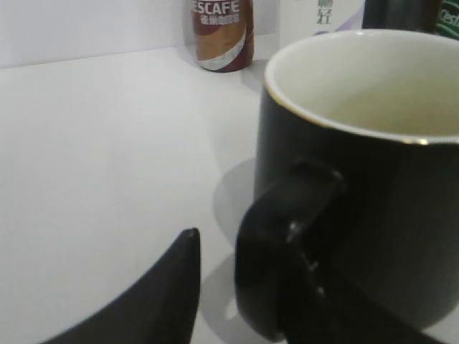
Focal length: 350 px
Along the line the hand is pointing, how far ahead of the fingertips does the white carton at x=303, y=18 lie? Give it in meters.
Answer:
0.151 meters
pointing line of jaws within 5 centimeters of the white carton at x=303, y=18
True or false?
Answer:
false
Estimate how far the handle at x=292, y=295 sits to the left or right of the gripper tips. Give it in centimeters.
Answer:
1.4 centimeters right
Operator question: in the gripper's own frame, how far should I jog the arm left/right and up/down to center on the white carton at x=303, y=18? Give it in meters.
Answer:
0.045 meters right; 0.079 meters up
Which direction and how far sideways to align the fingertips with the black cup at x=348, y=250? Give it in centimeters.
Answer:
3.0 centimeters right
